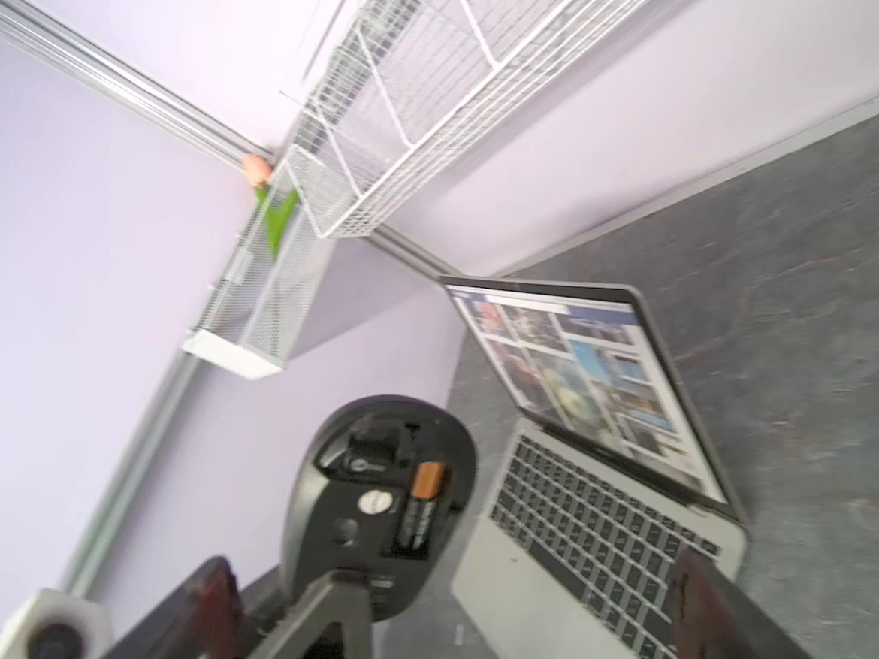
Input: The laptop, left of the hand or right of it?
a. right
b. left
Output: a
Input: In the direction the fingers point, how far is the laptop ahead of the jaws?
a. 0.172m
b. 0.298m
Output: b
